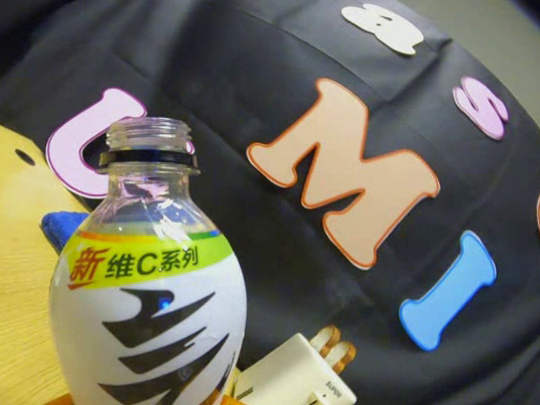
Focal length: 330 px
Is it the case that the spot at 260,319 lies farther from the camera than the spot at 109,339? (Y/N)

Y

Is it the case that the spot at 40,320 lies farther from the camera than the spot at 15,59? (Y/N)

N

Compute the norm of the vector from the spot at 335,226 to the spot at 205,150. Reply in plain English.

I'd say 35.4 cm.

